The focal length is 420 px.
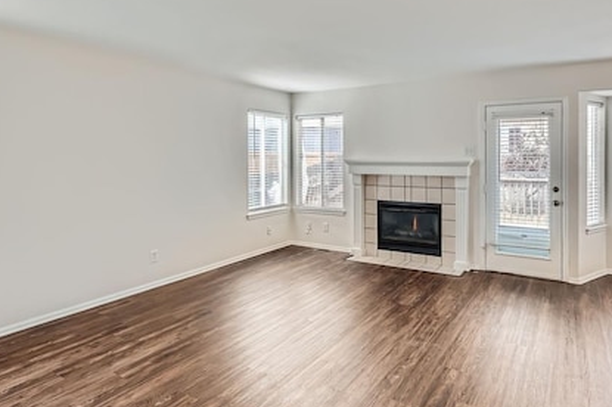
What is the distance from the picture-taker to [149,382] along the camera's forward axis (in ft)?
9.15

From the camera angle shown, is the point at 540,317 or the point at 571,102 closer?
the point at 540,317

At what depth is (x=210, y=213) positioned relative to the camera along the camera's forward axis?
5304 millimetres

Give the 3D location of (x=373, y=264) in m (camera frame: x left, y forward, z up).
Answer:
(-0.91, 5.52, -0.79)

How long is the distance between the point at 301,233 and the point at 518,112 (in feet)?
11.7

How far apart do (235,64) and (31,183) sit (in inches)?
86.0

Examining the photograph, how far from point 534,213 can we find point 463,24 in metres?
2.64

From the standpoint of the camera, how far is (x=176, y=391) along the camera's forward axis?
267 cm

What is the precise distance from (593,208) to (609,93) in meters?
1.31

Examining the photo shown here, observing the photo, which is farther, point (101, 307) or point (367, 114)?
point (367, 114)

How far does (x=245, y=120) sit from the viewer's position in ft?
18.7

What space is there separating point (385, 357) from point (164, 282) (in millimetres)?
2795

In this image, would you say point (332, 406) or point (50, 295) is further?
point (50, 295)

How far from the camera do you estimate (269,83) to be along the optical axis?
18.4ft

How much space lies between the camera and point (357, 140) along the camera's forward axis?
5955mm

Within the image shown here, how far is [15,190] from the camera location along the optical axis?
3593 mm

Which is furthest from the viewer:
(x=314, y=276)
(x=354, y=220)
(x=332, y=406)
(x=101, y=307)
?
(x=354, y=220)

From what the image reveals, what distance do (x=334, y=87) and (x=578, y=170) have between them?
3292mm

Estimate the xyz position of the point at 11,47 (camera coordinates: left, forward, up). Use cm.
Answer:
(235, 348, 126)

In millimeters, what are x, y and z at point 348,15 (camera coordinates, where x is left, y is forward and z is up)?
(-317, 2955, 1375)

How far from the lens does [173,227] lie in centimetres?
489

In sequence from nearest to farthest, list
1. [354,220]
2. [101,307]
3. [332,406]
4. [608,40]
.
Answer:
[332,406]
[608,40]
[101,307]
[354,220]

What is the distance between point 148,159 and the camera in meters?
4.55
